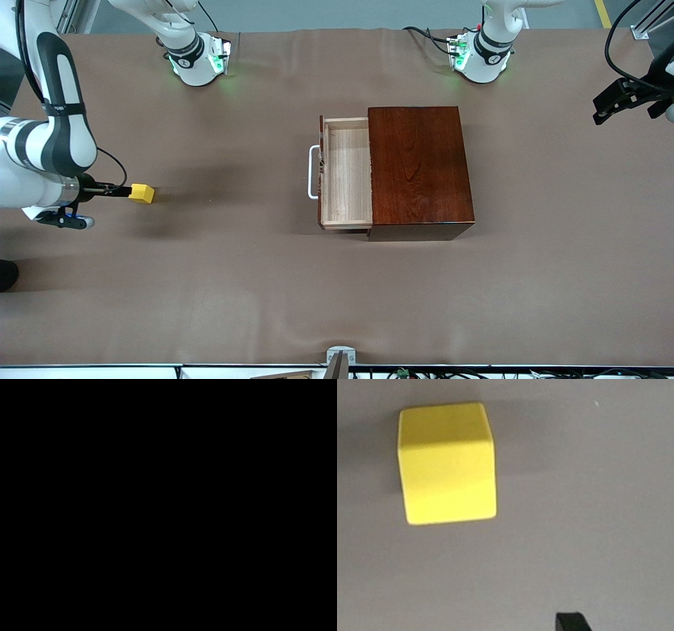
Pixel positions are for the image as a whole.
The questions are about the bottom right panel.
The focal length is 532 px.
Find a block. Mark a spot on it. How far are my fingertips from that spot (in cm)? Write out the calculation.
Where the fingertips would meet: at (399, 623), depth ≈ 16.4 cm
Block: at (448, 463), depth ≈ 27.7 cm
Ahead = object depth - fingertip depth = 27.7 - 16.4 = 11.3 cm
Right of the fingertips ≈ 1.8 cm
Down from the fingertips ≈ -4.3 cm
Straight-line distance = √(ahead² + right² + down²) = √(11.3² + 1.8² + (-4.3)²) = 12.2 cm
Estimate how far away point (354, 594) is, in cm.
37.9
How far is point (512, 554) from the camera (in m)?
0.368
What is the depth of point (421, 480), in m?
0.282
